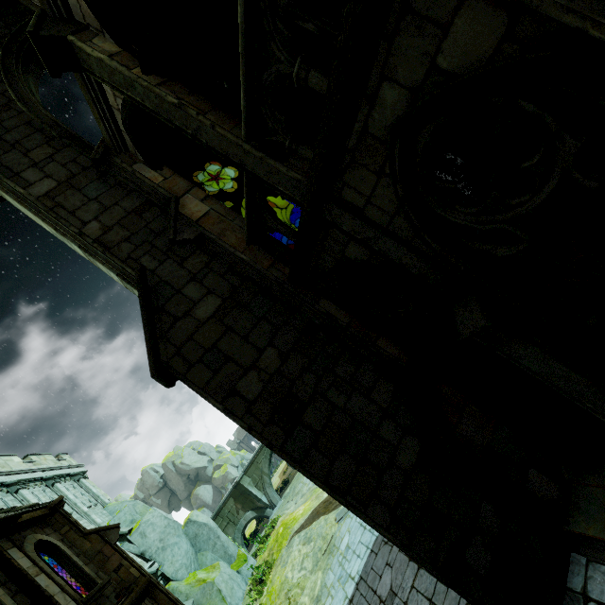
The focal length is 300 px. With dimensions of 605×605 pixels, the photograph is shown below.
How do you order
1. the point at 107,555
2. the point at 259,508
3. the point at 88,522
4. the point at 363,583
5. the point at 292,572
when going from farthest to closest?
the point at 259,508, the point at 88,522, the point at 292,572, the point at 363,583, the point at 107,555

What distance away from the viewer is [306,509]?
1895 cm

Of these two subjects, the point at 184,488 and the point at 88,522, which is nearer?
the point at 88,522

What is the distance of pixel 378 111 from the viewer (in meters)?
3.00

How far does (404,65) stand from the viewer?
2.61 m

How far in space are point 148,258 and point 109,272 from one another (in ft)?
3.29

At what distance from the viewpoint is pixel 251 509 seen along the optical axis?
29578 millimetres

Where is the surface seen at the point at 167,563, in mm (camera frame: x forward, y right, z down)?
(17797, -7925, 15378)

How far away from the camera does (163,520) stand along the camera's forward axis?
19516 millimetres

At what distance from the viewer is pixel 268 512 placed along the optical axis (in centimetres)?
2964

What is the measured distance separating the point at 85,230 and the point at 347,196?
18.7 ft

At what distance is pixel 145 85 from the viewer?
15.0ft

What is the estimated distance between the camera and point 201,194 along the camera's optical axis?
704 centimetres

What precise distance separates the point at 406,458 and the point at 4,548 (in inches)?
344

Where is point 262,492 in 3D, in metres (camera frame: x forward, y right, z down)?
(30.42, -4.04, 19.06)

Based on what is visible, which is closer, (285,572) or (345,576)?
(345,576)

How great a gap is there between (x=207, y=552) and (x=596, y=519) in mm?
22264

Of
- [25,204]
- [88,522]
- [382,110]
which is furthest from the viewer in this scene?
[88,522]

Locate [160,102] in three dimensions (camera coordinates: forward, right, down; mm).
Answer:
(4723, -2221, -3121)

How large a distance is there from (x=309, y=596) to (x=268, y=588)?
13.7 feet

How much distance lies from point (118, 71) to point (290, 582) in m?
19.6

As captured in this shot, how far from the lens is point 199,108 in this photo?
454cm
